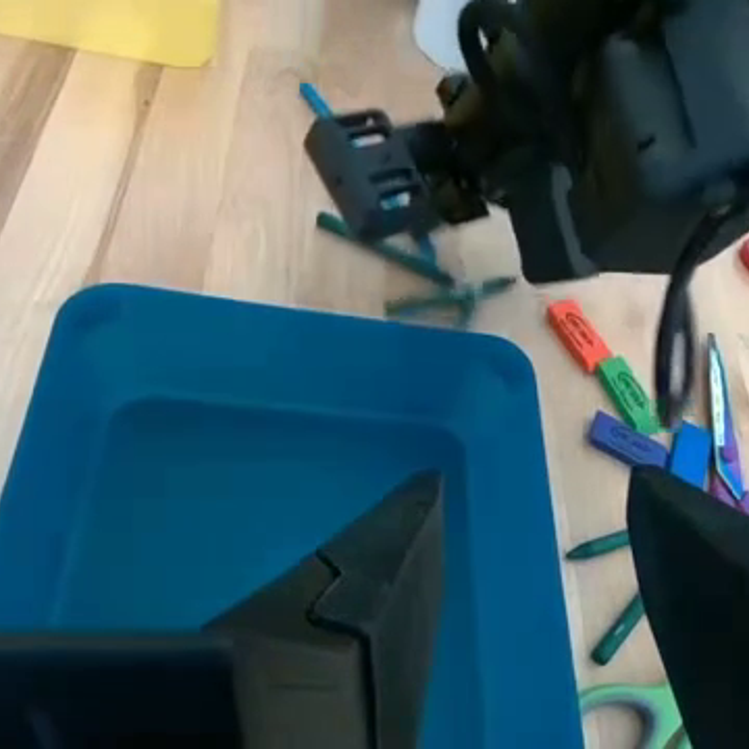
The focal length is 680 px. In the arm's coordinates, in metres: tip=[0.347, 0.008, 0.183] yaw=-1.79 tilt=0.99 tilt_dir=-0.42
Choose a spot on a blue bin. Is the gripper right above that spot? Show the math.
Blue bin: pixel (236, 450)
Where the gripper would land: (351, 695)
Offset right in the picture ≈ -0.061 m
Offset up in the picture ≈ 0.096 m
Picture right, in the arm's axes = (cos(yaw), sin(yaw)) = (cos(-1.79), sin(-1.79)) = (-0.217, -0.976)
Picture up, in the arm's axes = (-sin(yaw), cos(yaw)) = (0.976, -0.217)
Move = offset right × picture right + offset up × picture up = -0.061 × (-0.217, -0.976) + 0.096 × (0.976, -0.217) = (0.107, 0.039) m
Target = tip + move = (0.347, 0.008) + (0.107, 0.039) = (0.454, 0.047) m
Distance to move = √(0.107² + 0.039²) = 0.114 m
Lined up (within 0.02 m)? 0.114 ≥ 0.02, so no
